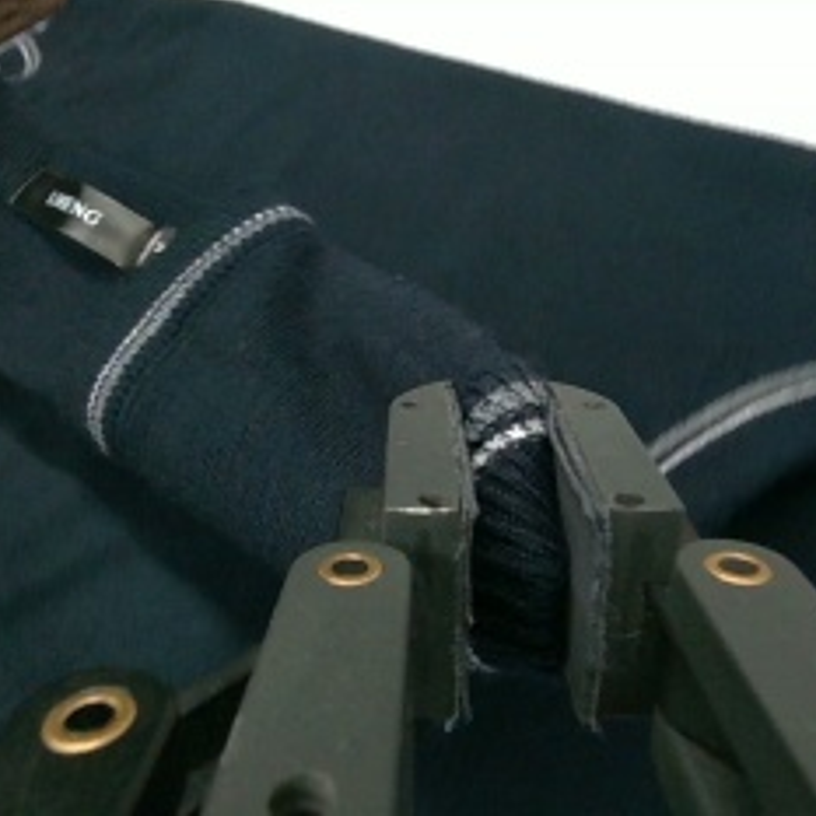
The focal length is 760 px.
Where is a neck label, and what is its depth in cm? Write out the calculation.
Location: (96, 218)
Opposite edges: (78, 243), (105, 193)
Size in pixels = √((105 - 78)² + (243 - 193)²) = 57 px
True size ≈ 1.7 cm
Distance = focal length · true size / size in pixels = 760 · 1.7 / 57 = 22.7 cm
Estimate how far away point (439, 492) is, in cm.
8.5
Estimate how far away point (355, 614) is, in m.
0.067
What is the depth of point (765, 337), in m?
0.217
